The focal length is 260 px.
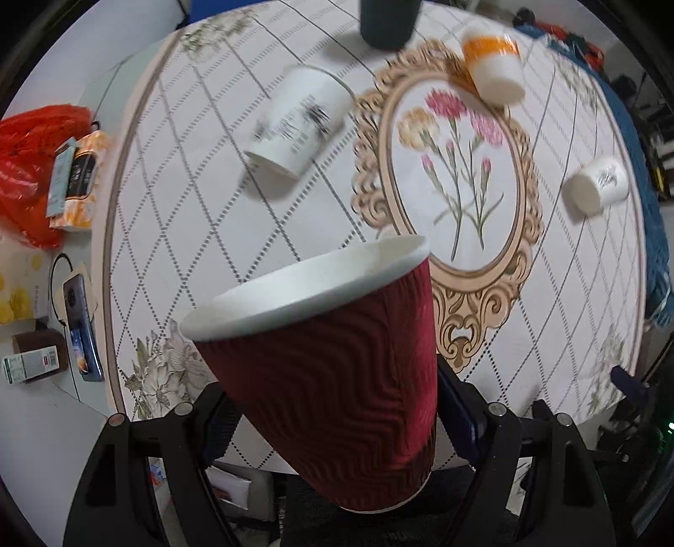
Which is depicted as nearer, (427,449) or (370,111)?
(427,449)

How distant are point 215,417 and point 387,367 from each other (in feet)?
0.194

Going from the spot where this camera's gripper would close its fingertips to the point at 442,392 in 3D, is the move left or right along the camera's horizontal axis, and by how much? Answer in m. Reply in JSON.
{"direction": "right", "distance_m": 0.040}

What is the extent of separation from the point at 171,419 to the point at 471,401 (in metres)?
0.101

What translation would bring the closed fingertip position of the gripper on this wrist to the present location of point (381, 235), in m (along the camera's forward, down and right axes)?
(0.095, -0.079, 0.038)

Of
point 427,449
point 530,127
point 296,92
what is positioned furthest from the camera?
point 530,127

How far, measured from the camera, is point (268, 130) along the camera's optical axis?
16.8 cm

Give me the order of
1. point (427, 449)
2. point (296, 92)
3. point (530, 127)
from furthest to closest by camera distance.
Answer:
point (530, 127)
point (296, 92)
point (427, 449)

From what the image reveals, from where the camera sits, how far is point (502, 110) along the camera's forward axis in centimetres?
21.5

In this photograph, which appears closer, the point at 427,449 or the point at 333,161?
the point at 427,449

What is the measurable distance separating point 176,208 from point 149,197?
0.052 metres

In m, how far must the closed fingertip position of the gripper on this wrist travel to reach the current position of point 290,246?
0.127

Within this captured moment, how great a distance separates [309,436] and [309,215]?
7.67 inches

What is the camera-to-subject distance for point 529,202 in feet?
0.718

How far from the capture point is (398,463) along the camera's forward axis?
7.4 centimetres

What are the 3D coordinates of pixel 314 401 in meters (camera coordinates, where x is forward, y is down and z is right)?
(0.058, 0.028, -0.006)

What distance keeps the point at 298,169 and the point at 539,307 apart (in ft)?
0.929

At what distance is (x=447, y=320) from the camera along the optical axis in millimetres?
225

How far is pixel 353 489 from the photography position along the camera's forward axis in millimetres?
75

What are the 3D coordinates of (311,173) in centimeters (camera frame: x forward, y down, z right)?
(22.5, -10.5, -2.6)

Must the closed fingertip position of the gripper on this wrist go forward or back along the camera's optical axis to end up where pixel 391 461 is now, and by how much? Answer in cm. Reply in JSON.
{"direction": "back", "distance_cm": 5.9}

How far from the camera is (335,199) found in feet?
0.738

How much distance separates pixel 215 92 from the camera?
0.224 m

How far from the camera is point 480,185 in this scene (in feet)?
0.722

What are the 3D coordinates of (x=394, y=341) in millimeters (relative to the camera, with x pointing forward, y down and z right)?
(61, 14, 14)

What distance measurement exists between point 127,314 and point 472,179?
418 mm

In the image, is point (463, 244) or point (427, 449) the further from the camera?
point (463, 244)
